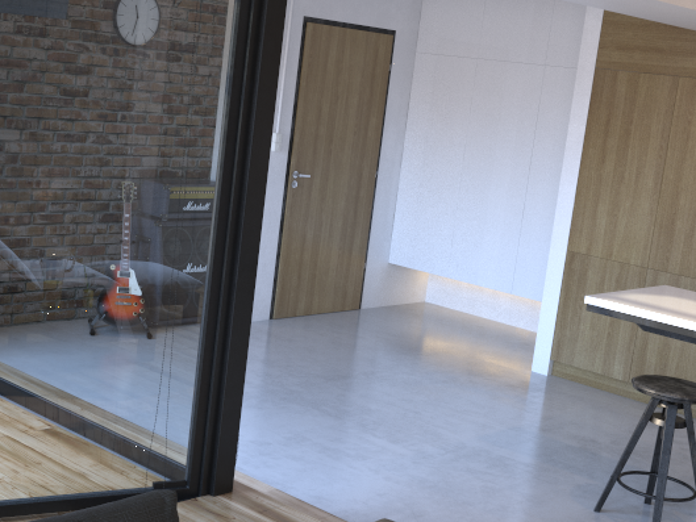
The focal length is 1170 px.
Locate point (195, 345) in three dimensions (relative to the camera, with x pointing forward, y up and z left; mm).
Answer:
(4195, -304, 552)

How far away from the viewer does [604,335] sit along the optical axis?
738 centimetres

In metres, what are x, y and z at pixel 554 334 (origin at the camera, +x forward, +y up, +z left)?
(7.61, -0.48, -1.33)

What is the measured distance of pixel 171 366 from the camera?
4.16 metres

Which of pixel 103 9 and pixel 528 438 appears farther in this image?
pixel 528 438

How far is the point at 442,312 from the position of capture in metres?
9.30

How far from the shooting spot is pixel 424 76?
8.86 m

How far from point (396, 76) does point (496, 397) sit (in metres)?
2.90

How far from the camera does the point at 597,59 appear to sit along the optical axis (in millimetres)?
7316

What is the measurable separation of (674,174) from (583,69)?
0.90m

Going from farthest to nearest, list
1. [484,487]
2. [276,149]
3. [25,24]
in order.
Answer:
[276,149]
[484,487]
[25,24]

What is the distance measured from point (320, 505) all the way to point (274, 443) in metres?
0.76

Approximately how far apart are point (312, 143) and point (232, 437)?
13.7ft

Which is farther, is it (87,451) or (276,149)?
(276,149)

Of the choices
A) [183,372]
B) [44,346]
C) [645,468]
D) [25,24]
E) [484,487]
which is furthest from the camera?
[645,468]

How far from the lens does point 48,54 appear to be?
12.1 ft

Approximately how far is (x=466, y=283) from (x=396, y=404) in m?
2.96

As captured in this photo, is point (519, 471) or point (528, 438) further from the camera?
point (528, 438)

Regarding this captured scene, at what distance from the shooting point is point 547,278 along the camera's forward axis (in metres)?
7.62

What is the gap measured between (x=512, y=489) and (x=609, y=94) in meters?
2.93

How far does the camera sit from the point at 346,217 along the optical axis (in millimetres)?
8658

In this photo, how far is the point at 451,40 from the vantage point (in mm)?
8680

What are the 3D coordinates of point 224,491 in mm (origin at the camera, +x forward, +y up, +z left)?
(4345, -859, 462)
